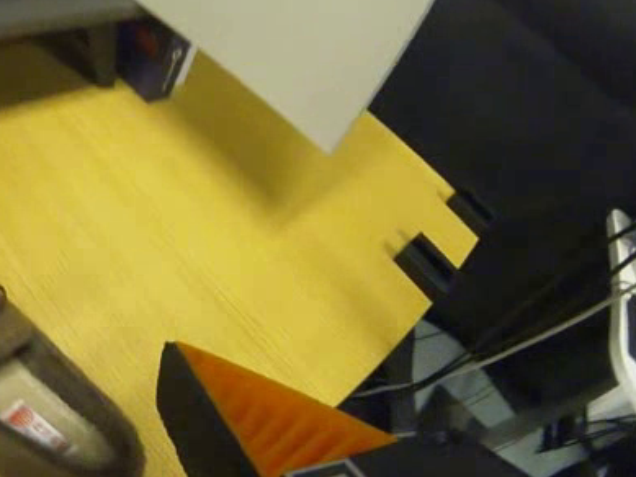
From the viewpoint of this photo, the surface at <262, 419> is 12.6cm away.
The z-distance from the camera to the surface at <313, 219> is 51.0cm.
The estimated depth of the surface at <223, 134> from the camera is 51.7cm.
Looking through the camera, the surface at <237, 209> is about 46.4cm away.
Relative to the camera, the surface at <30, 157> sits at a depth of 37.4cm.
